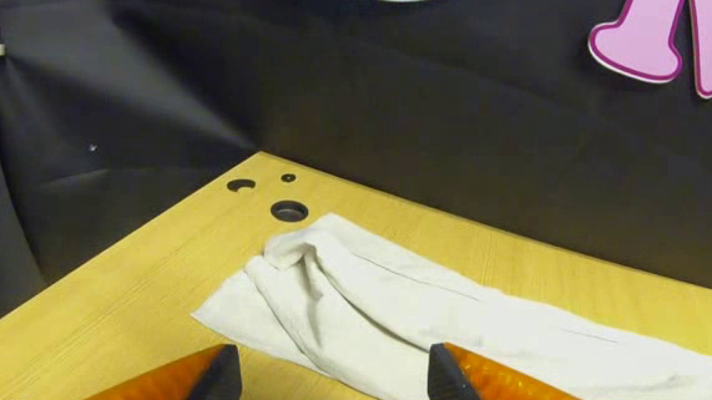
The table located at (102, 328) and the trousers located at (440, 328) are 36.2 cm apart.
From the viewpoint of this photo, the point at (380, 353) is 37.4 cm away.
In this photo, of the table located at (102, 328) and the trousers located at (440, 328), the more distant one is the trousers.
